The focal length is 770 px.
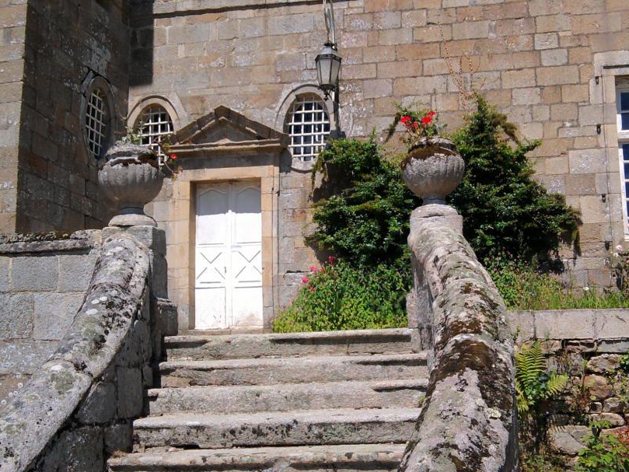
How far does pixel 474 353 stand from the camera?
3.45 meters

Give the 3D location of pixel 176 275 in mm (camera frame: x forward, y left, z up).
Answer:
(9447, 1680, -484)

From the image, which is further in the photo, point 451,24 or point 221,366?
point 451,24

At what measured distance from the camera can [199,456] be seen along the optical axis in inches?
157

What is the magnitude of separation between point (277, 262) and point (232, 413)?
16.0 ft

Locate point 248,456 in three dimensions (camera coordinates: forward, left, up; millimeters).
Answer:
(3919, 335, -1116)

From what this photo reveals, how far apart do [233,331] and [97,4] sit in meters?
4.28

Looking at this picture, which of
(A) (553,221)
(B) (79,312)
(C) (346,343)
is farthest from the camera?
(A) (553,221)

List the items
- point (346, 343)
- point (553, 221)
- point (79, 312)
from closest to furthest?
1. point (79, 312)
2. point (346, 343)
3. point (553, 221)

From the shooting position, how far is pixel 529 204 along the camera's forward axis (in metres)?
8.75

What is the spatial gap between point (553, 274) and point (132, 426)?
584 cm

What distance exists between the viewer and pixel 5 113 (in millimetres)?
7766

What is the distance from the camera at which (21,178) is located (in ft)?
25.1

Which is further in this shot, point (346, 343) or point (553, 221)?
point (553, 221)

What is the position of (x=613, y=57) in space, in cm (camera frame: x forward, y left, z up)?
(907, -350, 209)

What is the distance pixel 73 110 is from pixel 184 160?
1569 mm

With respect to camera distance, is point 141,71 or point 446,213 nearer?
point 446,213

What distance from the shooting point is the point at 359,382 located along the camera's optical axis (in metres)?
4.56

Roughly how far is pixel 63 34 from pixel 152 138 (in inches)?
75.6

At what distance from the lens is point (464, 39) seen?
9465mm

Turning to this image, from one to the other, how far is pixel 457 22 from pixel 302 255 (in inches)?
135

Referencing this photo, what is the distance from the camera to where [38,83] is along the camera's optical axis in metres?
8.09

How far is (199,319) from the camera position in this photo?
31.3 ft
